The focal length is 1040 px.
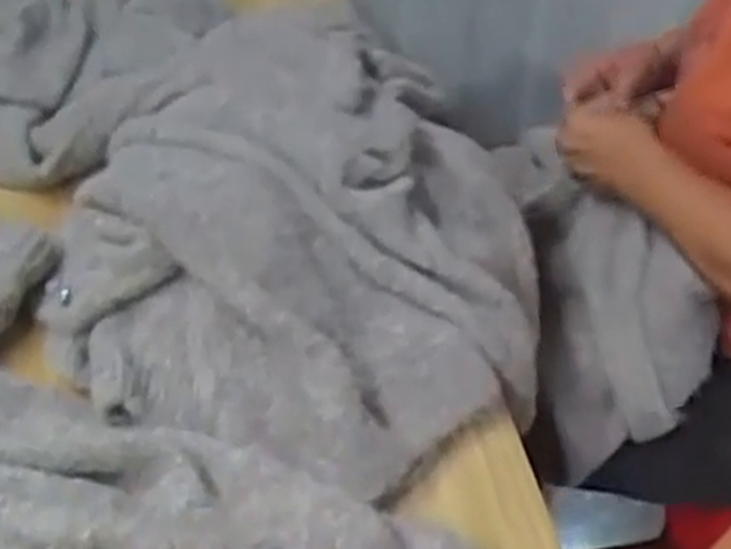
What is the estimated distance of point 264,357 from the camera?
0.65m

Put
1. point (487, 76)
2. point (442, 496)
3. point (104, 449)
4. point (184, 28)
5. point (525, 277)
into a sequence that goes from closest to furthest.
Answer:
point (104, 449), point (442, 496), point (525, 277), point (184, 28), point (487, 76)

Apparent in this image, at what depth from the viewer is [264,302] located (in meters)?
0.66

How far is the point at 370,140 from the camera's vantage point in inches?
29.62

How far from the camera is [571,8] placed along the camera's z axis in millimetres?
1335

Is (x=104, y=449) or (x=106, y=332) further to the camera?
(x=106, y=332)

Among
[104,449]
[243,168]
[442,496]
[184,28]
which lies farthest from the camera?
[184,28]

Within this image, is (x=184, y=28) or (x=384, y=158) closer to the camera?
(x=384, y=158)

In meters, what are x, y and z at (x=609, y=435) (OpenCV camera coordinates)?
(0.195, 0.129, 0.865)

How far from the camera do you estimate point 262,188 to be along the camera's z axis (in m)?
0.71

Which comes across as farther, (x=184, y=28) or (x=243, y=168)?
(x=184, y=28)

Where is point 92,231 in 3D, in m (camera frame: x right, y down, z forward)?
(-0.183, -0.029, 0.687)

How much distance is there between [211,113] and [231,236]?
0.14 meters

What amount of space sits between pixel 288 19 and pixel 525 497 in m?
0.40

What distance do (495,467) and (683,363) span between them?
0.21 metres

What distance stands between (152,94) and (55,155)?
9.5 cm

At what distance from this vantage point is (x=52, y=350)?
665mm

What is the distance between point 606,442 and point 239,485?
379mm

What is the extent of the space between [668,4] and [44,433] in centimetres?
113.4

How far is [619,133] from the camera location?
0.82m

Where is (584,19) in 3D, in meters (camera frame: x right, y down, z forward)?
(0.280, -0.328, 1.375)

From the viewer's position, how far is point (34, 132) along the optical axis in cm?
83.7

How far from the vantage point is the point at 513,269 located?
79.9 cm
